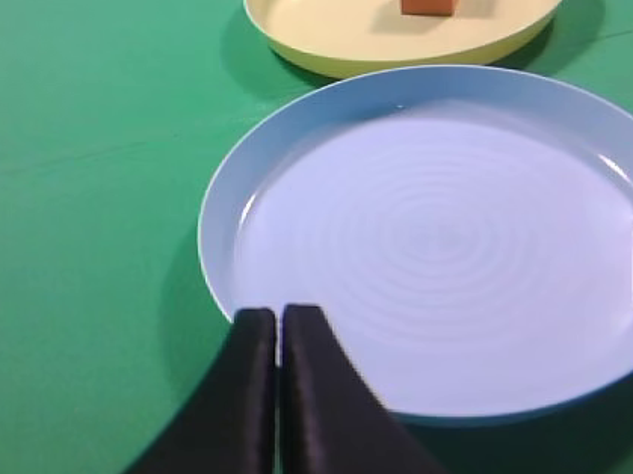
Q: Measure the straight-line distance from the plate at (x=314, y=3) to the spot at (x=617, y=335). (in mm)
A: 296 millimetres
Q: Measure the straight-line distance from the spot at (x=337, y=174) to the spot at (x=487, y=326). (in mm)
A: 105 millimetres
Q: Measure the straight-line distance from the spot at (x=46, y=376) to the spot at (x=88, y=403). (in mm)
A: 24 millimetres
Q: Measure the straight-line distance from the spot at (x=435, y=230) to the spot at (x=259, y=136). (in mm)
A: 93 millimetres
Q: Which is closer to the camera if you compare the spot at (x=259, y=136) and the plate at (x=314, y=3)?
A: the spot at (x=259, y=136)
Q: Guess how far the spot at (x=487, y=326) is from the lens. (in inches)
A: 11.4 inches
